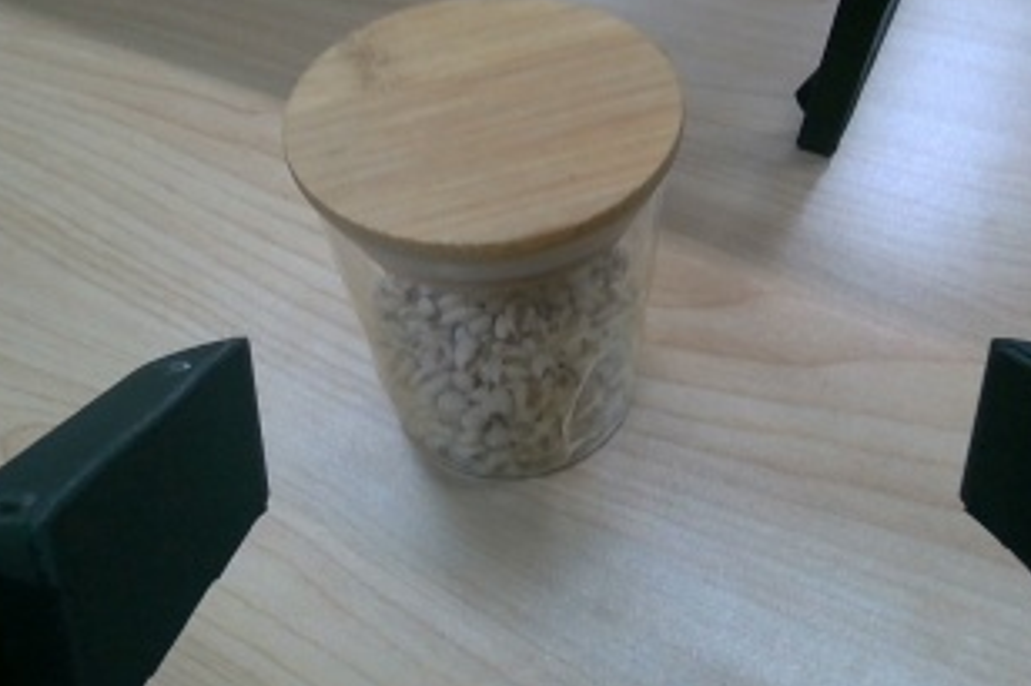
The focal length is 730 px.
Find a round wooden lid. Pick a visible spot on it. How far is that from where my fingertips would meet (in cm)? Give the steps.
Where the fingertips would meet: at (609, 358), depth ≈ 11.2 cm
Round wooden lid: at (487, 122), depth ≈ 13.0 cm
Forward = object depth − fingertip depth = 13.0 − 11.2 = 1.8 cm
Right of the fingertips ≈ -2.0 cm
Down from the fingertips ≈ -4.1 cm
Straight-line distance = √(forward² + right² + down²) = √(1.8² + (-2.0)² + (-4.1)²) = 4.9 cm
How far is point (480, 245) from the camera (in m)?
0.118
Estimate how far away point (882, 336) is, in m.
0.216
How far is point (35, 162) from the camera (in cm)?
26.5
